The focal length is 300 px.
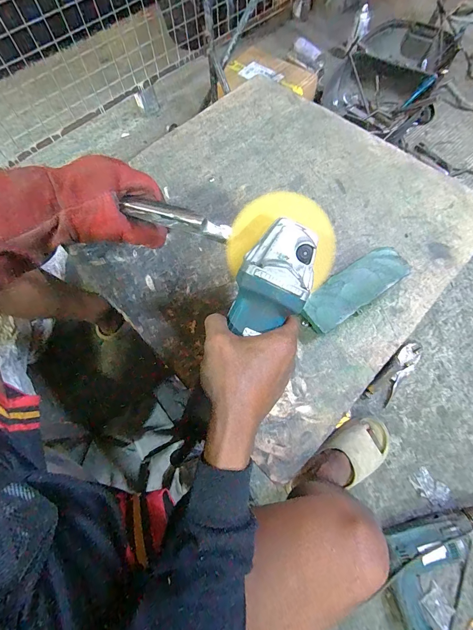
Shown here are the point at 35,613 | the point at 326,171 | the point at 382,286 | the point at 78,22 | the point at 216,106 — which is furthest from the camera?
the point at 78,22

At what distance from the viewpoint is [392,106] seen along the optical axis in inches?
48.63

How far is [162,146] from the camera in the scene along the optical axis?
0.615 m

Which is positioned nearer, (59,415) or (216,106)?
(216,106)

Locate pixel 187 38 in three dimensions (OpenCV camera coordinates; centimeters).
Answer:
(-20.4, -116.4, 125.6)

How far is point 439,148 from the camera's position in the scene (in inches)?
48.73

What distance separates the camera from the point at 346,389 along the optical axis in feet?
1.393

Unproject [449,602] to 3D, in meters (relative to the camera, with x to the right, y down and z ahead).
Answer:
(0.474, 0.640, 0.664)

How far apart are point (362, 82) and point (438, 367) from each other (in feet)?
3.965

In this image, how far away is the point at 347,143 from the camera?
0.600m

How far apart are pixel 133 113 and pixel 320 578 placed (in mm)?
1623

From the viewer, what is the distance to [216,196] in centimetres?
56.2

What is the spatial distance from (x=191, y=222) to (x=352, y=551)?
352mm

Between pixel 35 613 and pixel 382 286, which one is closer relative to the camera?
pixel 35 613

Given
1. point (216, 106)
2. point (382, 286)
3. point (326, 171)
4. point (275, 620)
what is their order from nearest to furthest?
point (275, 620)
point (382, 286)
point (326, 171)
point (216, 106)

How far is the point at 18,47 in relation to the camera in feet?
2.968

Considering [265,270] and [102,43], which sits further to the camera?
[102,43]

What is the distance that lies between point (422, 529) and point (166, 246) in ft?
2.718

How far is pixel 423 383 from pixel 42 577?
3.010 ft

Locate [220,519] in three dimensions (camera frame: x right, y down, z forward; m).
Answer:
(-0.012, 0.153, 0.224)

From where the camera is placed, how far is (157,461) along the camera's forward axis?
2.392 feet

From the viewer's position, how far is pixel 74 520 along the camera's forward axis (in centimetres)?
35.2

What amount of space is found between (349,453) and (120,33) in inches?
61.28
